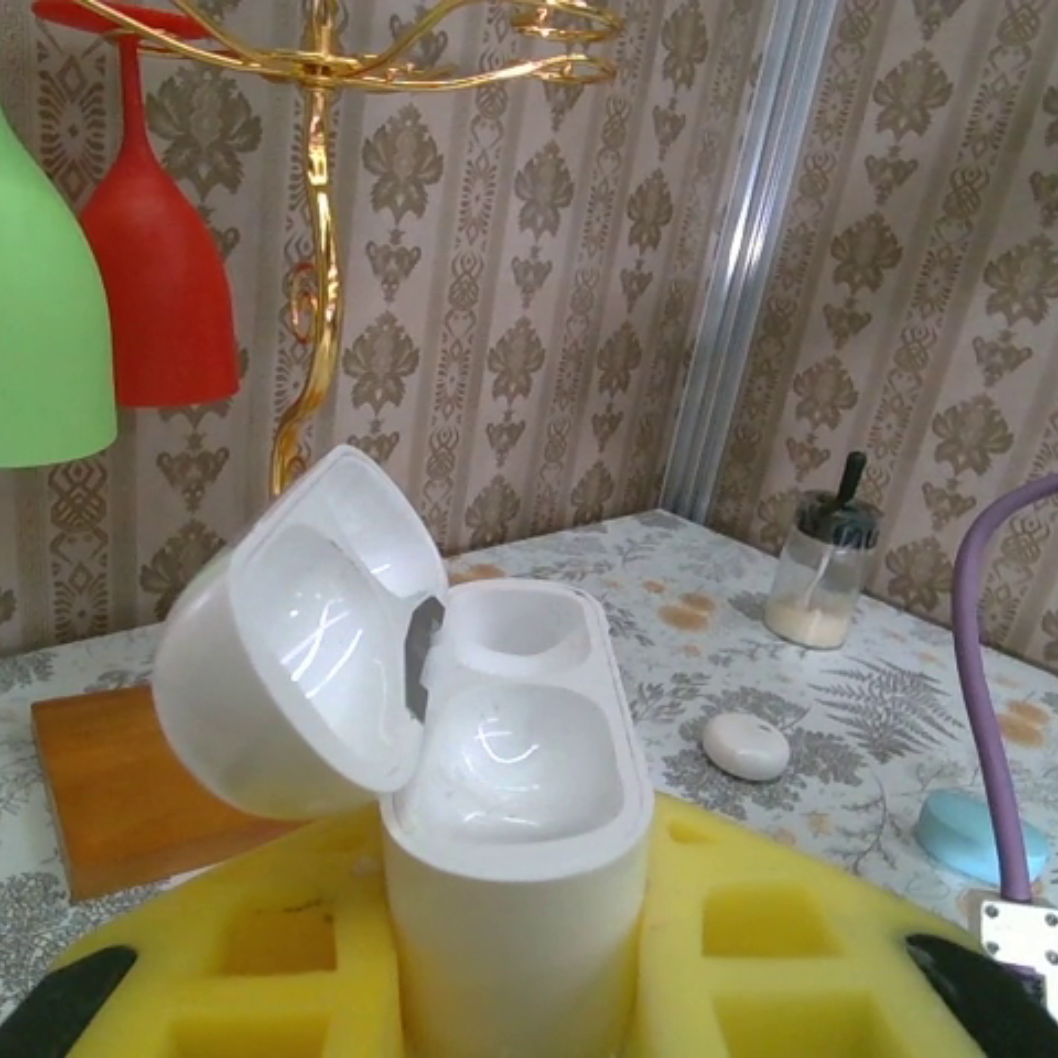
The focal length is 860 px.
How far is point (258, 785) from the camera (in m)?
0.06
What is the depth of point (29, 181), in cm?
29.0
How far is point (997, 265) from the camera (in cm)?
72.3
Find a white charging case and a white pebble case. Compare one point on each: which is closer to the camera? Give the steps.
White charging case: at (508, 772), depth ≈ 6.8 cm
White pebble case: at (750, 748), depth ≈ 48.3 cm
Compare the depths: 6.8 < 48.3
Closer: white charging case
